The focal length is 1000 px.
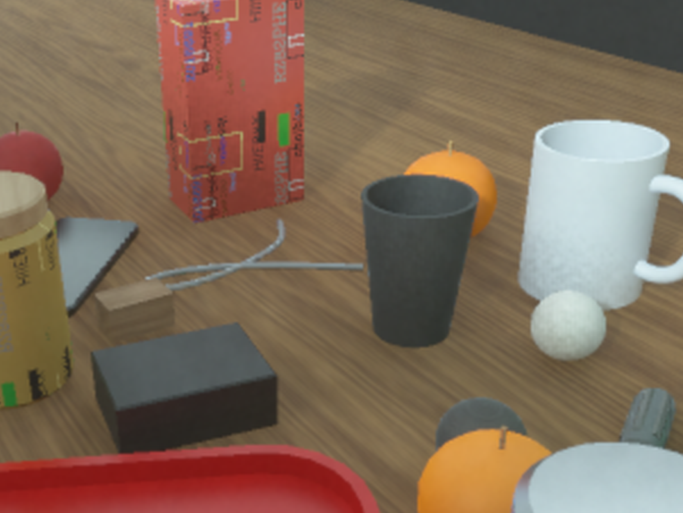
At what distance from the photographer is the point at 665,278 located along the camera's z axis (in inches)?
25.42

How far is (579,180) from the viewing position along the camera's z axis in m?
0.627

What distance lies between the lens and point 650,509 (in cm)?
32.0

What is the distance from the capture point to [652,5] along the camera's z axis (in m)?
1.130
